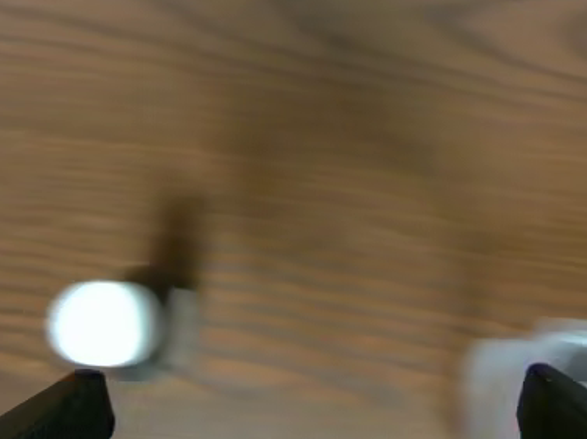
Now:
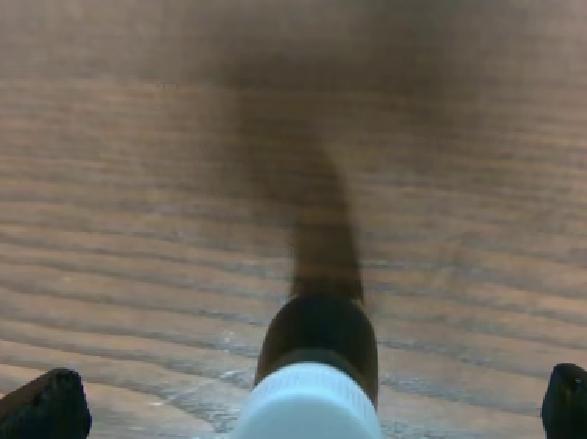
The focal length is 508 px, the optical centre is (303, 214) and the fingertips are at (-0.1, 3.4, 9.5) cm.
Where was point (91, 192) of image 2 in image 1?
[5, 209]
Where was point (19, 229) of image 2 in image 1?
out of view
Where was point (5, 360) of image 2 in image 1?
out of view
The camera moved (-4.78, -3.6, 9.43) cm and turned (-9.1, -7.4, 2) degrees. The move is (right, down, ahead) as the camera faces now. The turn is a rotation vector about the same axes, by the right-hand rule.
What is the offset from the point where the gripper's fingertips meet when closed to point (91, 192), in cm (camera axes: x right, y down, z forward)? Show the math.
Match in image 1: (5, 209)
Lens distortion: small
With the camera's turn undone = (5, 209) rotated by (9.1, 7.4, -2) degrees = (83, 139)
Shift in y = 139 - 192 = -53 px
Pixels from centre = 139 - 214 = -75 px
Depth = (focal length * move down - pixels from centre * move ahead) / shift = (508 * (-3.6) - (-75) * 9.43) / (-53) = (-1828.8 - (-707.25)) / (-53) = -1121.55 / (-53) = 21.2 cm
Right of the camera = (x - centre x) * depth / focal length = (91 - 303) * 21.2 / 508 = -8.8 cm
Down from the camera = (y - centre y) * depth / focal length = (192 - 214) * 21.2 / 508 = -0.9 cm
Offset = (right, down, depth) - fingertips = (-8.8, -0.9, 21.2) - (-0.1, 3.4, 9.5) = (-8.7, -4.3, 11.7) cm
Between the fingers? no
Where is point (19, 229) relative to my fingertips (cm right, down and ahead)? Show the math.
Match in image 1: out of view, so can't triangulate
Estimated depth: about 21.5 cm
Right of the camera = (x - centre x) * depth / focal length = (19 - 303) * 21.5 / 508 = -12.0 cm
Down from the camera = (y - centre y) * depth / focal length = (229 - 214) * 21.5 / 508 = 0.6 cm
Offset = (right, down, depth) - fingertips = (-12.0, 0.6, 21.5) - (-0.1, 3.4, 9.5) = (-11.9, -2.8, 12.0) cm
Between the fingers? no
